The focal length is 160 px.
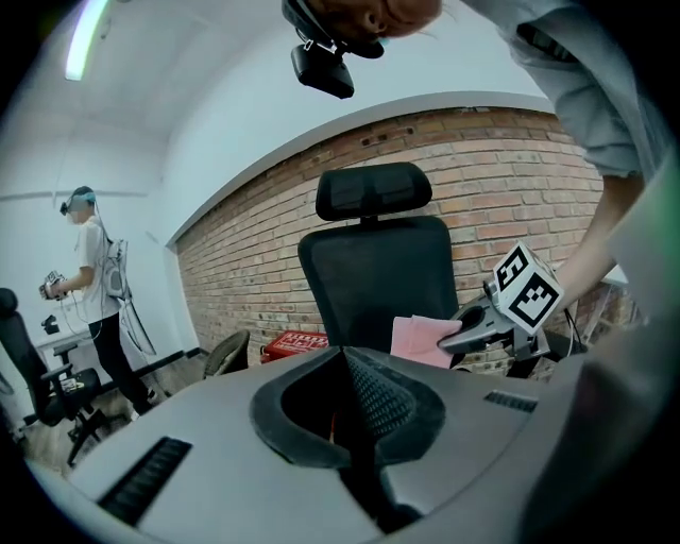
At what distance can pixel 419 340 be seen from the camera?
24.3cm

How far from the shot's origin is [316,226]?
0.709 meters

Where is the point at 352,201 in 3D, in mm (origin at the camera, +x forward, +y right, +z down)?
(448, 45, -202)

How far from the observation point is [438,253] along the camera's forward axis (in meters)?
0.478

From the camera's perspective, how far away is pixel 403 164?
0.432m

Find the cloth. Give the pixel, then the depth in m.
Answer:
(423, 340), 0.241 m

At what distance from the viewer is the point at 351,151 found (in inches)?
23.56

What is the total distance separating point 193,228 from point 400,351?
5.918 feet

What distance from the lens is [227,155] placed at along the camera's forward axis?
702mm

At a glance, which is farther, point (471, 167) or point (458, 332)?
point (471, 167)

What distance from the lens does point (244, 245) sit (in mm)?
904

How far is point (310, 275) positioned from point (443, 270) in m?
0.427

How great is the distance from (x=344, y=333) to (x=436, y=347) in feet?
0.830

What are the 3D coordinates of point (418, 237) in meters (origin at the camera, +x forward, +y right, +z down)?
(0.496, 0.271, -0.109)

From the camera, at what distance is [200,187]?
2.763 ft

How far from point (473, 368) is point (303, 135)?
1215 millimetres

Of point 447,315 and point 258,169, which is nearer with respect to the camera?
point 447,315

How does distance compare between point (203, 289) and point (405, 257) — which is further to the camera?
point (203, 289)
